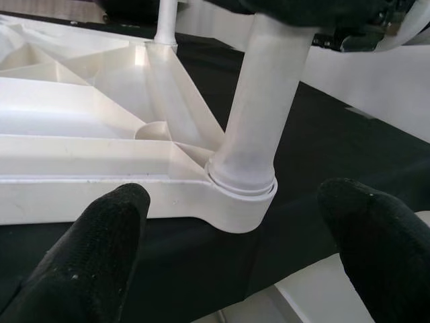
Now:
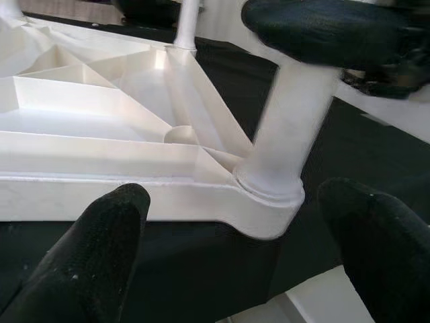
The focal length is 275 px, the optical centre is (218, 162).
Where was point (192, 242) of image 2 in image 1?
[165, 240]
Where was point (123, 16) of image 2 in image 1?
[105, 13]
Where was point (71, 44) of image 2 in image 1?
[46, 41]
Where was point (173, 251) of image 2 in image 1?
[144, 250]
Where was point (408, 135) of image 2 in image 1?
[390, 126]
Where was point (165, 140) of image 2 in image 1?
[137, 137]
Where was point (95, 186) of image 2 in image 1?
[59, 185]
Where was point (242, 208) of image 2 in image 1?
[215, 204]
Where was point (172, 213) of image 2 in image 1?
hidden
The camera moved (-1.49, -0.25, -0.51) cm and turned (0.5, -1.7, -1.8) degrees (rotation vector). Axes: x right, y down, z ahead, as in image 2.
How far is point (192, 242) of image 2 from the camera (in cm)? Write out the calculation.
Same point in image 1: (165, 240)
Lens distortion: small
Without the rotation = (165, 240) rotated by (-0.5, 1.7, 1.8) degrees = (171, 241)
Parallax in x = 171 − 192 = -21 px
Pixels from centre = 171 − 218 = -47 px
Depth = (focal length × move right − pixels from centre × move ahead) ÷ parallax = (275 × (-1.49) − (-47) × (-0.51)) ÷ (-21) = (-409.75 − 23.97) ÷ (-21) = -433.72 ÷ (-21) = 20.7 cm
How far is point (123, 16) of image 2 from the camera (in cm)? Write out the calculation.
Same point in image 1: (105, 13)
Lens distortion: small
Without the rotation = (105, 13) rotated by (-0.5, 1.7, 1.8) degrees = (120, 14)
Parallax in x = 120 − 123 = -3 px, too small to triangulate
Estimated depth ≈ 108.9 cm
